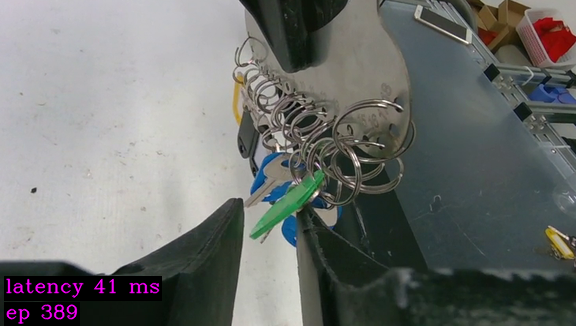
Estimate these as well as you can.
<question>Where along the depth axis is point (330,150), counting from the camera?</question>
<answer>approx. 124 mm</answer>
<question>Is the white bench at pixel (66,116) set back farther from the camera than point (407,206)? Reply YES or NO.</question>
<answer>NO</answer>
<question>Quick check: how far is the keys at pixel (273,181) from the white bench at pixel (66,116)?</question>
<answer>approx. 360 mm</answer>
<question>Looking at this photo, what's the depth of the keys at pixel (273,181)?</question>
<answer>approx. 172 mm</answer>
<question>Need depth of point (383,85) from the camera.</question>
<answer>approx. 98 mm</answer>
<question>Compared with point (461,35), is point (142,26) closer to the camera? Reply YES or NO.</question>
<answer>YES</answer>
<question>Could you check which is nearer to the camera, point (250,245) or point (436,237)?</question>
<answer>point (250,245)</answer>
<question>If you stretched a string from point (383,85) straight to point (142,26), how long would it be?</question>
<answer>approx. 554 mm</answer>
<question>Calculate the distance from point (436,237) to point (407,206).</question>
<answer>approx. 54 mm</answer>
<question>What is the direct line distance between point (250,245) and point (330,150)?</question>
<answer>approx. 277 mm</answer>
